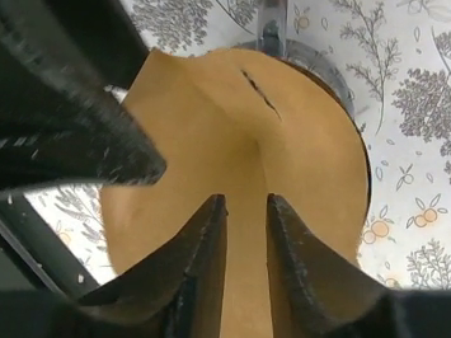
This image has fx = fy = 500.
Is the brown paper coffee filter @ (x=236, y=140) beyond where the jaws end up after a 3 cm advance along their pointing direction?
Options: No | Yes
Yes

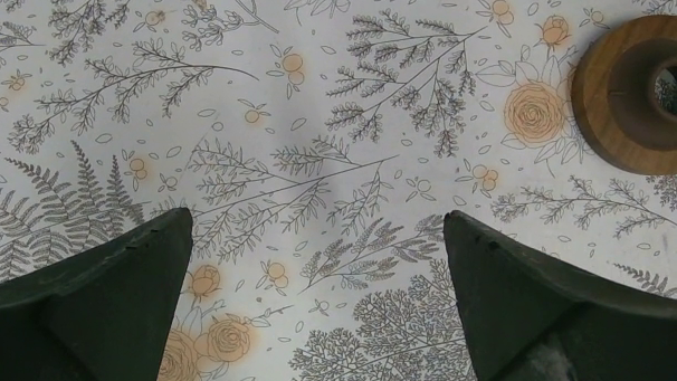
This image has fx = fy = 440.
Is the round wooden collar @ (x=623, y=122) beyond where the jaws end up after a 9 cm advance along their pointing direction?
Options: No | Yes
Yes

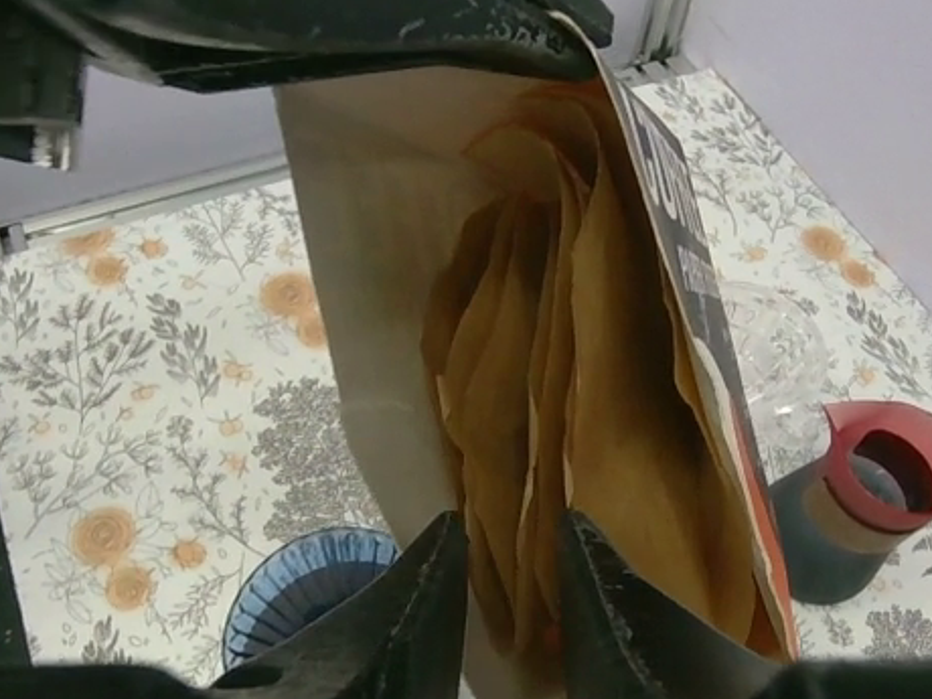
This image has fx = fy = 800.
Is the dark bottle @ (x=888, y=473) beyond where the jaws end up after a 36 cm advance along their pointing direction?
Options: Yes | No
No

